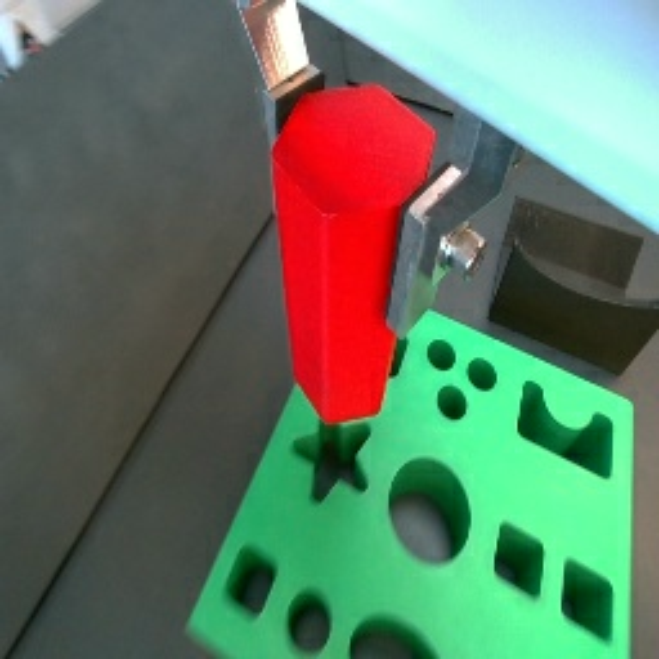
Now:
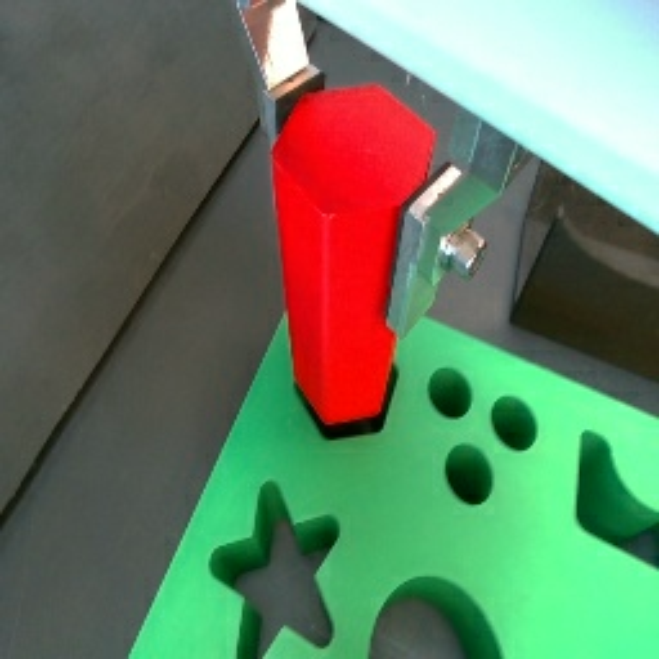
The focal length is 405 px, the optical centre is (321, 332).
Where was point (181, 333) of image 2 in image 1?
[253, 317]
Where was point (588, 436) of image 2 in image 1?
[529, 384]
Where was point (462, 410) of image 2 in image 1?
[449, 365]
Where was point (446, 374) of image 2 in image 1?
[439, 344]
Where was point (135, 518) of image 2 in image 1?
[228, 436]
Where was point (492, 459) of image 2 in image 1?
[467, 395]
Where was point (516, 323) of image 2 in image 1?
[492, 319]
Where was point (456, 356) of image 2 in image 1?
[447, 333]
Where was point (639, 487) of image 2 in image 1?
[558, 414]
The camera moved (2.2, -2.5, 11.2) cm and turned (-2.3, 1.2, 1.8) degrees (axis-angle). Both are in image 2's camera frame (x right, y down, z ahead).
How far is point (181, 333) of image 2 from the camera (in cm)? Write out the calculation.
In image 1: (253, 317)
Lens distortion: small
With the camera's turn undone = (253, 317) rotated by (2.3, -1.2, -1.8) degrees = (243, 303)
Shift in x = 243 − 181 = 62 px
Pixels from centre = 243 − 321 = -78 px
Depth = (focal length × move right − pixels from centre × move ahead) ÷ shift = (405 × 2.2 − (-78) × 11.2) ÷ 62 = (891 − (-873.6)) ÷ 62 = 1764.6 ÷ 62 = 28.5 cm
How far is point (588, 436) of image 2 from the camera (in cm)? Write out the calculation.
In image 1: (529, 384)
Lens distortion: small, but non-square pixels can throw off triangulation
Depth by eye ≈ 19.2 cm
